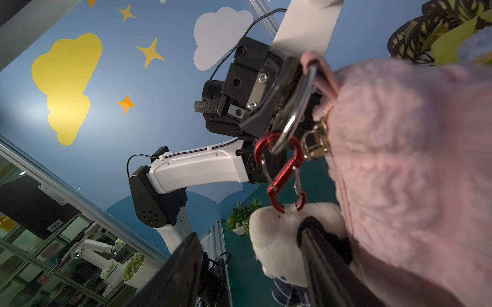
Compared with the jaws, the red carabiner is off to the right.
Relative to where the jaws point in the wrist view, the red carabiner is 1.3 centimeters up.
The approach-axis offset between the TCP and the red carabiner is 3.5 centimeters.
